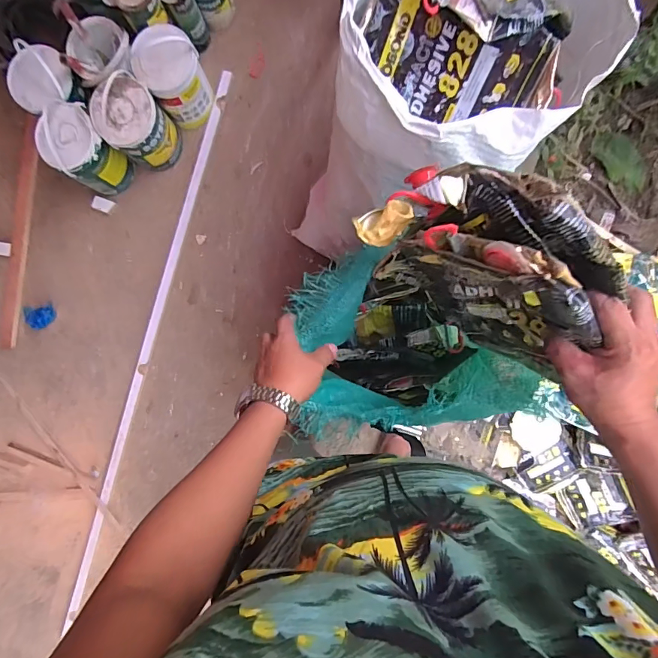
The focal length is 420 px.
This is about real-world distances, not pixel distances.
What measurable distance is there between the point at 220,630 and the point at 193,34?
5.157 ft

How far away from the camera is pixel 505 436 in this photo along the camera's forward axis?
135.8cm

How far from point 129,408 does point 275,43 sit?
1.26 m

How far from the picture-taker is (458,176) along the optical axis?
41.0cm

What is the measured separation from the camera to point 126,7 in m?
1.14

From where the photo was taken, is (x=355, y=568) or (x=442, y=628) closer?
(x=442, y=628)

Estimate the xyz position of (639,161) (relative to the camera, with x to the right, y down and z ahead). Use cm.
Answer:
(100.8, -53.4, 146.5)

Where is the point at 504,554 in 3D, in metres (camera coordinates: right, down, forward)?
(0.097, 0.126, 0.229)

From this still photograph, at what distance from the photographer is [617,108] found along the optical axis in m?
1.43

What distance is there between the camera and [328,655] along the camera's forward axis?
0.17 meters

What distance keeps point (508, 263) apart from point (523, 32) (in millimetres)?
382

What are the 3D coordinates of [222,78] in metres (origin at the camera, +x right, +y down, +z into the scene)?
(-0.338, -0.779, 1.382)

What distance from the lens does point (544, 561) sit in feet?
0.76

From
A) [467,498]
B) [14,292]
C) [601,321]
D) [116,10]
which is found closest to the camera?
[467,498]

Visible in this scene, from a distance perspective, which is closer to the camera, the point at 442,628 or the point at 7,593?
the point at 442,628

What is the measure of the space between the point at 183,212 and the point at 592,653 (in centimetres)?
141.2

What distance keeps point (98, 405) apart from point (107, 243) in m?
0.54

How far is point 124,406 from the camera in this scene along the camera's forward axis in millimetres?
1368

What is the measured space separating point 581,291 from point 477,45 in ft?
1.38

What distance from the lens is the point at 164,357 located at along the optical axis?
4.454 feet

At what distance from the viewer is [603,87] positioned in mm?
1393

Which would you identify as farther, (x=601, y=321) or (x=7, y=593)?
(x=7, y=593)

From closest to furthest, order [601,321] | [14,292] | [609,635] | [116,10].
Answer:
[609,635]
[601,321]
[116,10]
[14,292]
